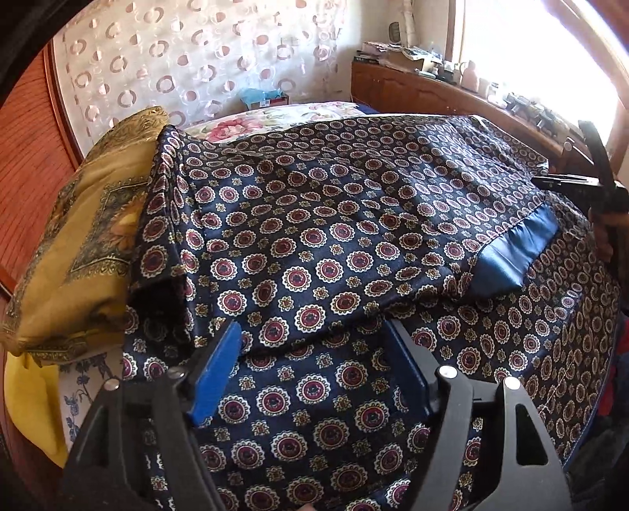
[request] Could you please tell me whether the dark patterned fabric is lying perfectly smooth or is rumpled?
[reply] The dark patterned fabric is rumpled, with visible folds and creases.
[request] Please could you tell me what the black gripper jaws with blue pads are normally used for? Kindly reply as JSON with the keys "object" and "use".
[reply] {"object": "gripper jaws", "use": "grasping and holding objects"}
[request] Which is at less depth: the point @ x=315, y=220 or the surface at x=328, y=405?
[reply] The surface at x=328, y=405
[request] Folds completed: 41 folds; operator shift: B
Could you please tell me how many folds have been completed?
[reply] 41 folds have been completed.
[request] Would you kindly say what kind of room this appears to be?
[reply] A bedroom
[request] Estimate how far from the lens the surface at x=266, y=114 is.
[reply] About 42.3 inches
